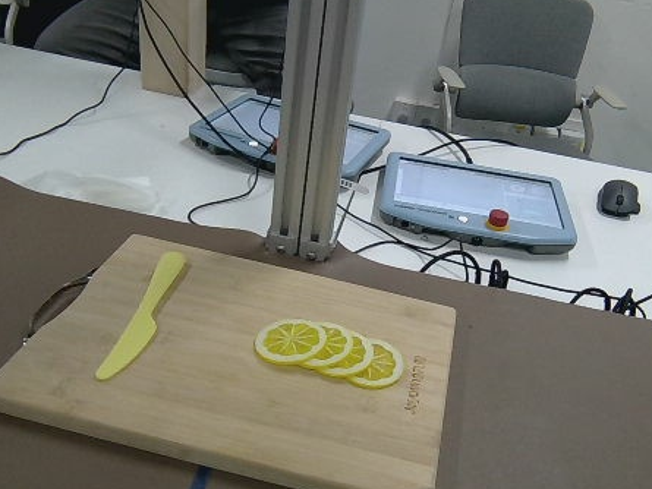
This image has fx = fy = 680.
Could you tell me how far apart the spot at pixel <41, 57> and the spot at pixel <22, 296> really are?
A. 1472 mm B. 959 mm
B. 959 mm
Find which of the spot at pixel <355, 173> and the spot at pixel <397, 461> lies farther from the camera.
A. the spot at pixel <355, 173> B. the spot at pixel <397, 461>
A. the spot at pixel <355, 173>
What's the 3D distance the spot at pixel <63, 378> to the spot at pixel <397, 461>?
A. 519 mm B. 254 mm
B. 254 mm
Looking from the camera, how much further away is the spot at pixel <457, 78> than the spot at pixel <189, 290>?
A. 4021 mm B. 1463 mm C. 2425 mm D. 882 mm
B. 1463 mm
Can you tell me whether the spot at pixel <63, 378> or the spot at pixel <22, 296> is closer to the camera?
A. the spot at pixel <22, 296> B. the spot at pixel <63, 378>
B. the spot at pixel <63, 378>
How distant is the spot at pixel <355, 173> from the spot at pixel <189, 290>?
A. 522 mm B. 753 mm
A. 522 mm
i need the depth for the spot at pixel <41, 57>
A. 2086 mm B. 970 mm C. 1422 mm D. 661 mm
C. 1422 mm
